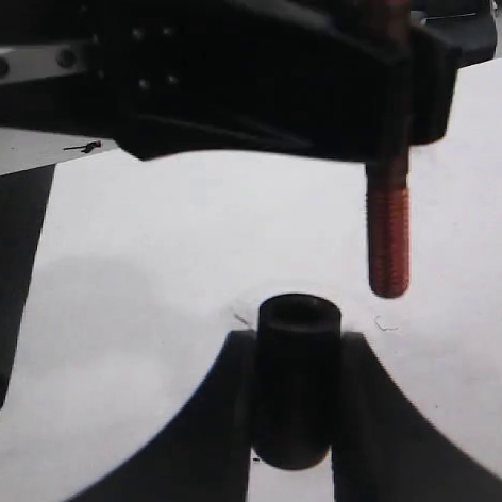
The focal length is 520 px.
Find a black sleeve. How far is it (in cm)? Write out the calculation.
Pixel: (298, 388)
Endpoints: (292, 470), (300, 294)
Size in the image = sqrt((300 - 292)^2 + (470 - 294)^2) = 176 px
True size: about 3.4 cm
Depth = focal length * true size / size in the image = 520 * 3.4 / 176 = 10.0 cm
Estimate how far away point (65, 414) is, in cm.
32.0
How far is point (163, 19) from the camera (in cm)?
11.6
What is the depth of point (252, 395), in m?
0.091
